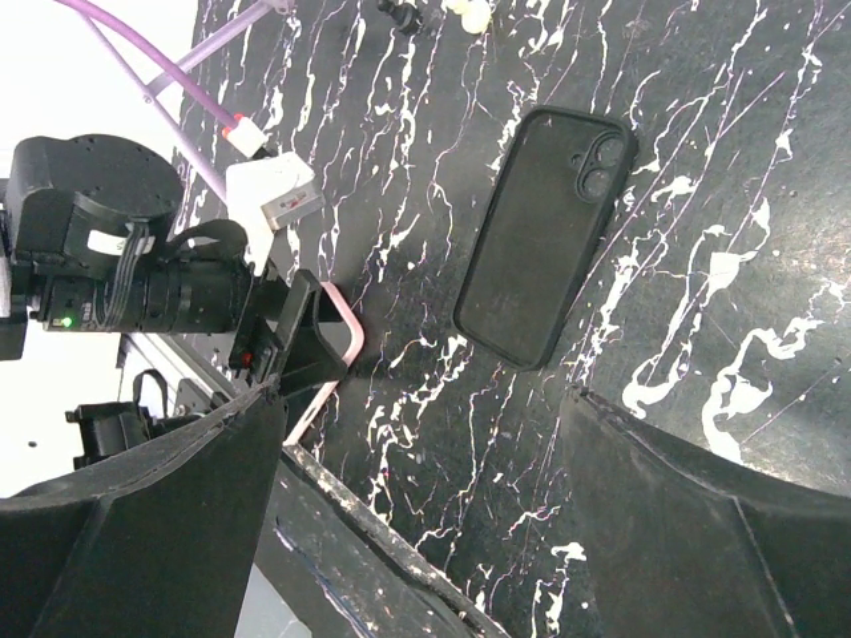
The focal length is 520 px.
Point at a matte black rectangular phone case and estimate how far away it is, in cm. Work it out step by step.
Location: (568, 160)
Edge pixels: (489, 349), (588, 115)
Size in pixels = √((588 - 489)² + (349 - 115)²) = 254 px
Physical size ≈ 15.1 cm
Depth = focal length · physical size / size in pixels = 520 · 15.1 / 254 = 30.9 cm
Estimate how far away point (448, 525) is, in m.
0.364
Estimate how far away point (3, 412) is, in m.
0.703
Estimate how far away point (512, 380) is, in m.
0.330
